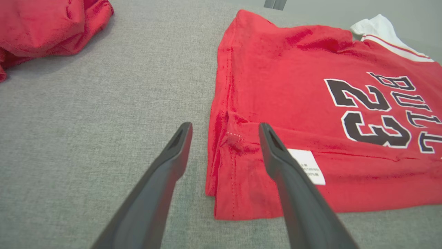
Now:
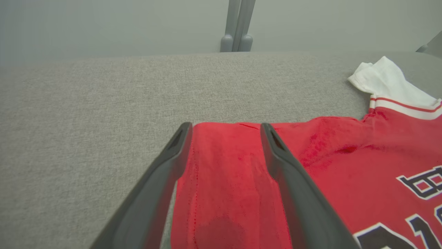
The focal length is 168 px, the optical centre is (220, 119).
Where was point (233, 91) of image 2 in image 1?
[263, 16]
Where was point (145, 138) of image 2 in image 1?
[207, 21]
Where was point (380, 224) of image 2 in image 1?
[344, 81]
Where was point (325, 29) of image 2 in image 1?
[352, 22]
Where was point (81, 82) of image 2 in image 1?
out of view
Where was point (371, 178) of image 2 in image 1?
[346, 65]
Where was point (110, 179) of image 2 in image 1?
[187, 29]
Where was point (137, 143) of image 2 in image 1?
[202, 21]
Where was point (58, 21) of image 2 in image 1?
out of view
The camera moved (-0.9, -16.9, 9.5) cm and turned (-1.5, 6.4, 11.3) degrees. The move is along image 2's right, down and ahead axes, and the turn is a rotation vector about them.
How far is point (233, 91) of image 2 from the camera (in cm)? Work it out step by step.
Same point in image 1: (263, 16)
Lens distortion: small
Without the rotation = (263, 16) rotated by (1.5, -6.4, -11.3) degrees = (223, 7)
Disparity in y = 7 - 91 = -84 px
Pixels from centre = 7 - 119 = -112 px
Depth = (focal length * move down - pixels from centre * move ahead) / disparity = (168 * (-16.9) - (-112) * 9.5) / (-84) = (-2839.2 - (-1064)) / (-84) = -1775.2 / (-84) = 21.1 cm
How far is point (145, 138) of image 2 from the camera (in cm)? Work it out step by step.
Same point in image 1: (207, 21)
Lens distortion: small
Without the rotation = (207, 21) rotated by (1.5, -6.4, -11.3) degrees = (167, 19)
Disparity in y = 19 - 138 = -119 px
Pixels from centre = 19 - 119 = -100 px
Depth = (focal length * move down - pixels from centre * move ahead) / disparity = (168 * (-16.9) - (-100) * 9.5) / (-119) = (-2839.2 - (-950)) / (-119) = -1889.2 / (-119) = 15.9 cm
